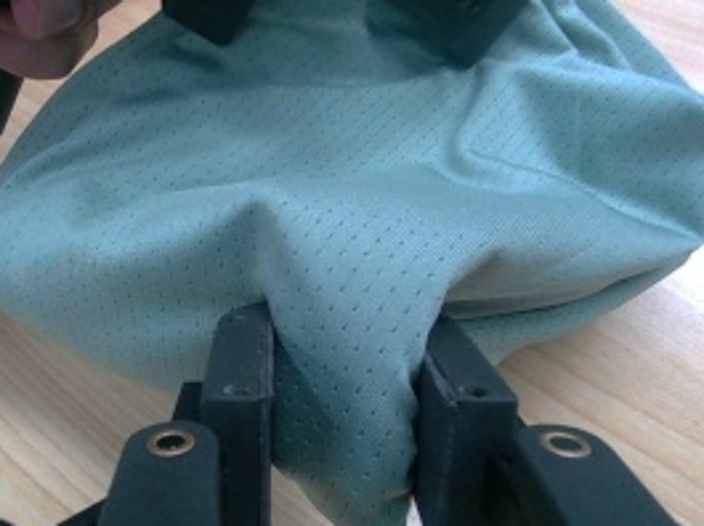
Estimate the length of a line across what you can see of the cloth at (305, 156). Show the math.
Physical size ~ 11.2 cm
Endpoints: (138, 33), (548, 336)
Apparent size = sqrt((548 - 138)**2 + (336 - 33)**2) = 510 px
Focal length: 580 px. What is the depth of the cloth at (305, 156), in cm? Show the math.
Distance from the camera = focal length * physical size / apparent size = 580 * 11.2 / 510 = 12.7 cm
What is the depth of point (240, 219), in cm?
9.3
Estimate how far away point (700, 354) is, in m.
0.175
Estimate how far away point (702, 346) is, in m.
0.177
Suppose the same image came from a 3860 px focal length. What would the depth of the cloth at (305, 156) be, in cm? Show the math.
Distance from the camera = focal length * physical size / apparent size = 3860 * 11.2 / 510 = 84.8 cm
